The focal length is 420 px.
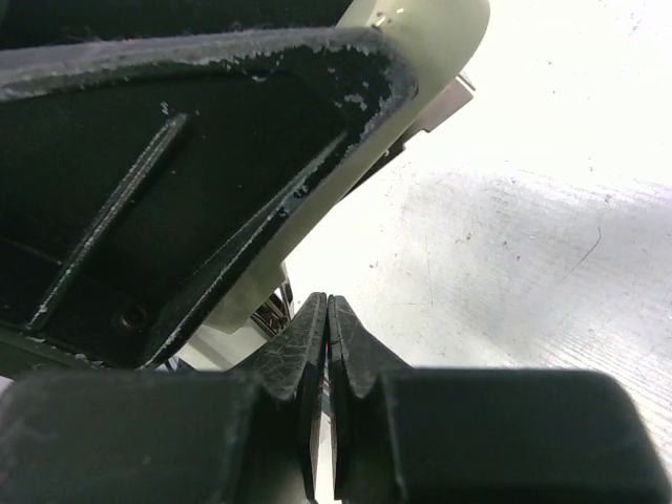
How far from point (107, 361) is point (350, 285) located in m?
0.261

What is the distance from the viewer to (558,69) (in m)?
0.219

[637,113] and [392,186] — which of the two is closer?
[637,113]

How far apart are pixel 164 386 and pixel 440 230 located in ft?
0.839

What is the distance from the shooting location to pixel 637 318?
0.189 metres

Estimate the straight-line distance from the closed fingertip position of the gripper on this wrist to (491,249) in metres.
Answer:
0.138

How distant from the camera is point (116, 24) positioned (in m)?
0.085

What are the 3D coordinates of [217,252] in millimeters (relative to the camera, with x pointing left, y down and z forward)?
(23, 0, 81)

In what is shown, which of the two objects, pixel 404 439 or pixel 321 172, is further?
pixel 321 172

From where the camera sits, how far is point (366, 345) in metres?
0.094

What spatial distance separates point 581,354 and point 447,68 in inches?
7.45

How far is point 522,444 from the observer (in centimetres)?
2.9

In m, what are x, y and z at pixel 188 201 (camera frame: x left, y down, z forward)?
(0.026, -0.009, 0.074)

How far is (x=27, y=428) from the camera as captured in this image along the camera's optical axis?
30 millimetres

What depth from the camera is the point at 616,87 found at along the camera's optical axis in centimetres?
19.9

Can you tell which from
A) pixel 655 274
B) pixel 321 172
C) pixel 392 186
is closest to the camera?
pixel 321 172

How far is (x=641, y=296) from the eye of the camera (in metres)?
0.189

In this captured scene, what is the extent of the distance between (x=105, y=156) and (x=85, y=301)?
0.031m

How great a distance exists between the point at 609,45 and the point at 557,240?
0.324ft

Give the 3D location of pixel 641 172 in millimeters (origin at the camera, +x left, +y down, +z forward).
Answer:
(-143, -36, 190)

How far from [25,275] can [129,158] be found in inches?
1.26

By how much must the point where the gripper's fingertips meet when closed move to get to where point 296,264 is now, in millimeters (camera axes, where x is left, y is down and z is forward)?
(32, -6, 243)

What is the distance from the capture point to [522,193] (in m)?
0.232

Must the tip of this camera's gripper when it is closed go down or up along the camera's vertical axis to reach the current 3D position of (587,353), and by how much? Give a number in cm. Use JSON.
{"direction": "down", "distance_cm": 3.3}

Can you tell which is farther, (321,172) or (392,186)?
(392,186)

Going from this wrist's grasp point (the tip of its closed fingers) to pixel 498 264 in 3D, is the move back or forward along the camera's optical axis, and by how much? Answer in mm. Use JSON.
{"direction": "forward", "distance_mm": 92}

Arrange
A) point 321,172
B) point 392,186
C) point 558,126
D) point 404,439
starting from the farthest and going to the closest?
point 392,186, point 558,126, point 321,172, point 404,439
